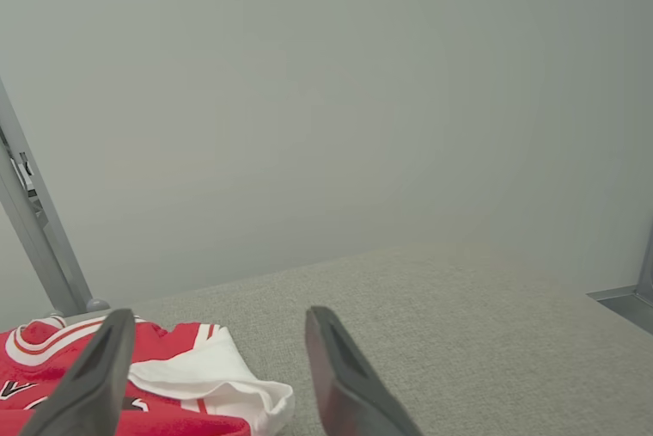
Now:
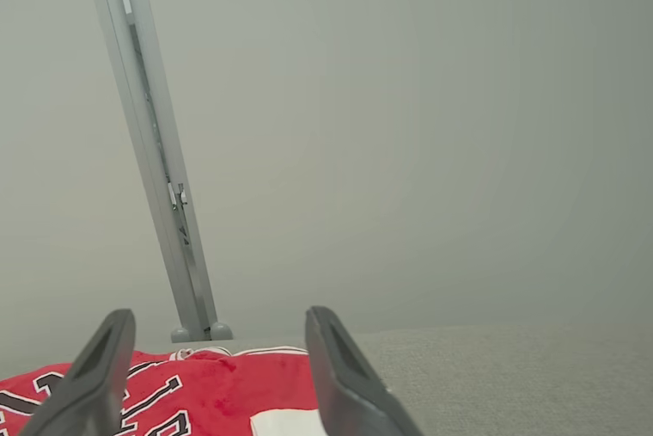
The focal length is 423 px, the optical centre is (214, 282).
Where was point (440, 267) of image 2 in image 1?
[297, 214]
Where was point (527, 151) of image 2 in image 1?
[358, 93]
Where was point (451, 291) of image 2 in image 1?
[311, 236]
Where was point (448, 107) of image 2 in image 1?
[281, 54]
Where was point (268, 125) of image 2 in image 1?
[107, 83]
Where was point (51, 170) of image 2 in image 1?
out of view
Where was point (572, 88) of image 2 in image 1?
[390, 27]
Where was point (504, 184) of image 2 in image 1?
[343, 127]
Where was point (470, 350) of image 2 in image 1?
[309, 285]
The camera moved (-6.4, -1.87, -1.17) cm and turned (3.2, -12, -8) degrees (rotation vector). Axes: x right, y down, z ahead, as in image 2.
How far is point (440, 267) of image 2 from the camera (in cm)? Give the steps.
Match in image 1: (297, 214)
Lens distortion: small
Without the rotation = (297, 214) rotated by (-3.2, 12, 8) degrees = (401, 254)
Disparity in x = 401 - 440 = -39 px
Pixels from centre = 401 - 214 = 187 px
Depth = (focal length * move right - pixels from centre * move ahead) / disparity = (423 * (-6.4) - 187 * (-1.17)) / (-39) = (-2707.2 - (-218.79)) / (-39) = -2488.41 / (-39) = 63.8 cm
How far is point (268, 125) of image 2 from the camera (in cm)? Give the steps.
Match in image 1: (107, 83)
Lens distortion: small
Without the rotation = (107, 83) rotated by (-3.2, 12, 8) degrees = (224, 109)
Disparity in x = 224 - 268 = -44 px
Pixels from centre = 224 - 214 = 10 px
Depth = (focal length * move right - pixels from centre * move ahead) / disparity = (423 * (-6.4) - 10 * (-1.17)) / (-44) = (-2707.2 - (-11.7)) / (-44) = -2695.5 / (-44) = 61.3 cm
